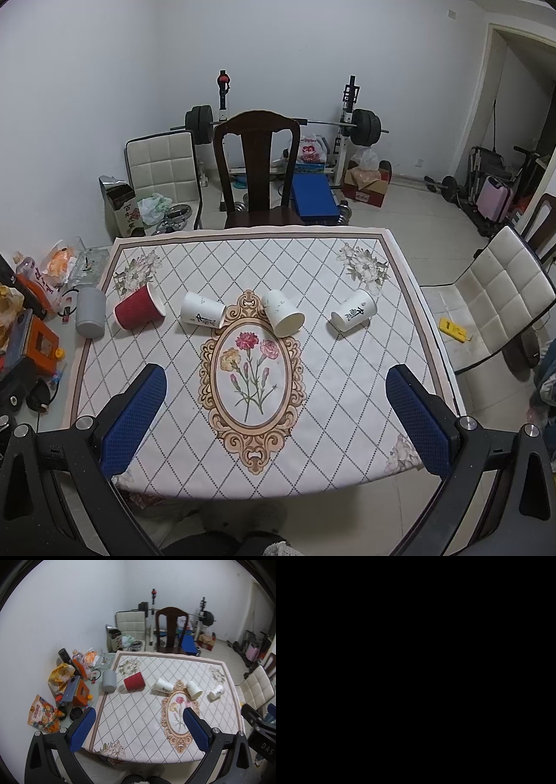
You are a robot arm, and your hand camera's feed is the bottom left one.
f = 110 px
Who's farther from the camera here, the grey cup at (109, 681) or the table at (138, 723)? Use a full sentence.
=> Depth comparison of the grey cup at (109, 681) and the table at (138, 723): the farther is the grey cup.
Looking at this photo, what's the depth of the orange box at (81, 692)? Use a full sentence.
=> The orange box at (81, 692) appears at a camera distance of 50.0 cm.
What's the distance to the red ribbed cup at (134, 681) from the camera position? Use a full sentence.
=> The estimated depth of the red ribbed cup at (134, 681) from the camera is 54.7 cm.
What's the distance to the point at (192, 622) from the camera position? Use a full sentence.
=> In this image, the depth of the point at (192, 622) is roughly 200.0 cm.
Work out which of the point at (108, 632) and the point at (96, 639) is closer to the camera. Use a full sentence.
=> In this photo, of the point at (108, 632) and the point at (96, 639), the one closer to the camera is the point at (96, 639).
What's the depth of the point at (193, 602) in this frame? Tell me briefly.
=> The point at (193, 602) is at a depth of 161.5 cm.
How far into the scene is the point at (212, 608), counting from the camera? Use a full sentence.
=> From the look of it, the point at (212, 608) is 158.0 cm from the camera.
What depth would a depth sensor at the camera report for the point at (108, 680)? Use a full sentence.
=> From the viewpoint of this photo, the point at (108, 680) is 55.3 cm away.
